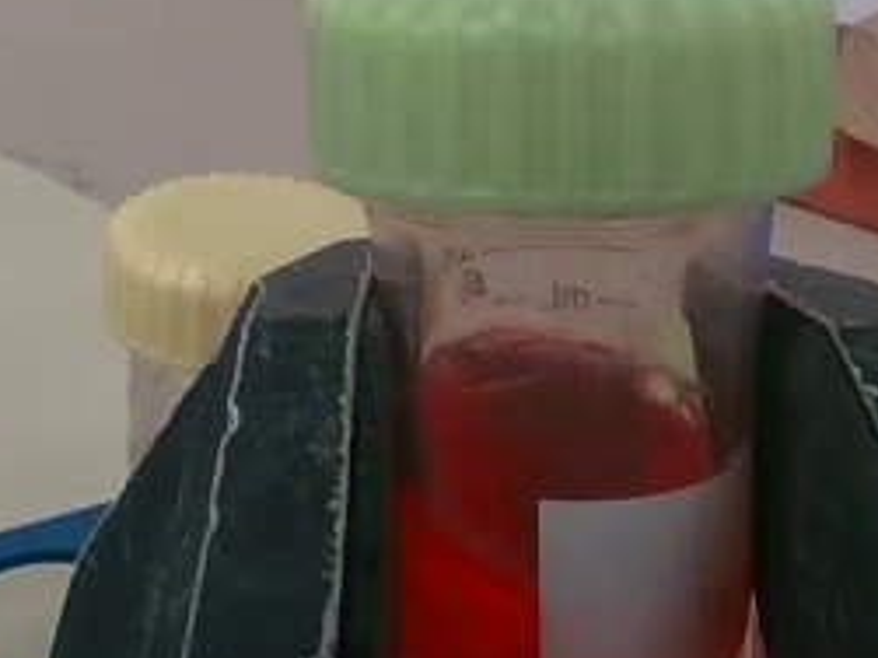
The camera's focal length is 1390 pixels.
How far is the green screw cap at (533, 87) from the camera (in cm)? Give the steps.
Actual size ≈ 2.9 cm
Opposite edges: (313, 87), (834, 87)
Size in pixels = 834 - 313 = 521 px
Distance = focal length * actual size / size in pixels = 1390 * 2.9 / 521 = 7.7 cm
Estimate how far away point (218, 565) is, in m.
0.061
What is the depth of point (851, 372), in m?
0.077
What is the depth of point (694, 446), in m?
0.081
